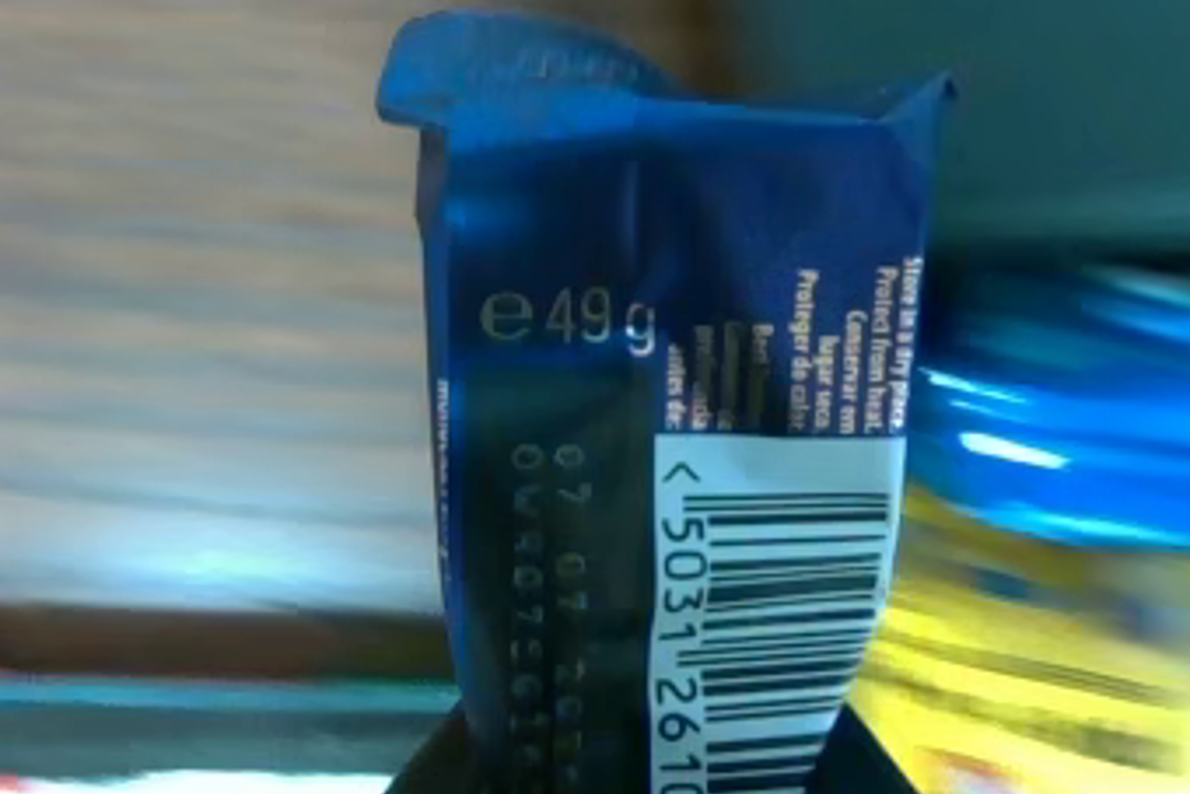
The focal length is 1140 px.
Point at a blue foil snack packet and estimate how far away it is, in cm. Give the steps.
Location: (677, 236)
Opposite edges: (436, 483), (895, 540)
Size in pixels = sqrt((895 - 436)**2 + (540 - 483)**2) = 463 px
True size ~ 2.8 cm
Distance from the camera = focal length * true size / size in pixels = 1140 * 2.8 / 463 = 6.9 cm
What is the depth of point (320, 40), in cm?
19.0
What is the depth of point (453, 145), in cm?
6.4
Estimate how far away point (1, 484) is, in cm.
18.9
